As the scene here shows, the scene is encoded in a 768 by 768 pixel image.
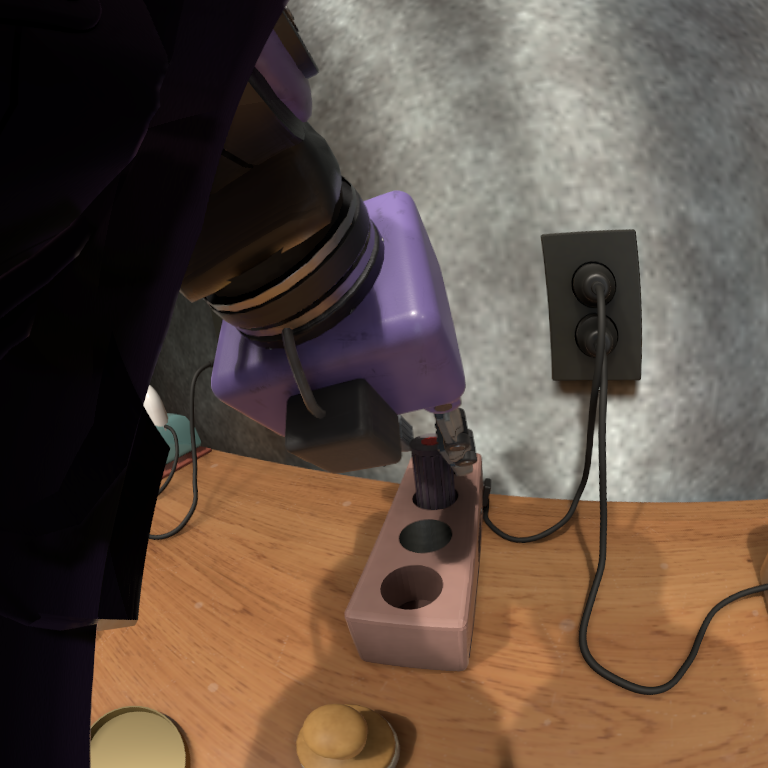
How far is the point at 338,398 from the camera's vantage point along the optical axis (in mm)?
121

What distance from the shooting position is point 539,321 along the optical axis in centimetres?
30.0

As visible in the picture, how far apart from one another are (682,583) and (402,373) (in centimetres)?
26.8

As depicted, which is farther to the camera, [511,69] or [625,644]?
[511,69]

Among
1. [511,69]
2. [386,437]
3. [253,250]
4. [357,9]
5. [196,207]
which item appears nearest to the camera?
[196,207]

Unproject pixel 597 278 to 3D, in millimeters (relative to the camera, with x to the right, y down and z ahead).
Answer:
(152, -75, 228)

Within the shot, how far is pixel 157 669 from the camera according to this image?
17.8 centimetres

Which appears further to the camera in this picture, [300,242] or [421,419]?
[421,419]

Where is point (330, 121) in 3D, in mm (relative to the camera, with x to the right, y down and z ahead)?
(-57, -279, 324)

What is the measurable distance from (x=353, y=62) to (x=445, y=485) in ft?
1.39

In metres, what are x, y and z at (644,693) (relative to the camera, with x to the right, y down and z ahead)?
(0.146, 0.173, 0.118)

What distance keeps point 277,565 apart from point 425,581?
154 millimetres

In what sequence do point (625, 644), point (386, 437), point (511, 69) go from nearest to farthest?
point (386, 437)
point (625, 644)
point (511, 69)

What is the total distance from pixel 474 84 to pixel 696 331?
0.29 meters

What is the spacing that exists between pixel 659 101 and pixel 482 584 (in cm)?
41.9

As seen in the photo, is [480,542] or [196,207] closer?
[196,207]

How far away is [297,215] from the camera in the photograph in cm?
8.6

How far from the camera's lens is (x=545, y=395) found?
31.7cm

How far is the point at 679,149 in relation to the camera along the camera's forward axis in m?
0.19

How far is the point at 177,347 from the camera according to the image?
0.57 metres

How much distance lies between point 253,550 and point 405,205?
328mm

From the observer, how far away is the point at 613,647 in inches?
6.28

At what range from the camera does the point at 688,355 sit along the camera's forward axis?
241 mm
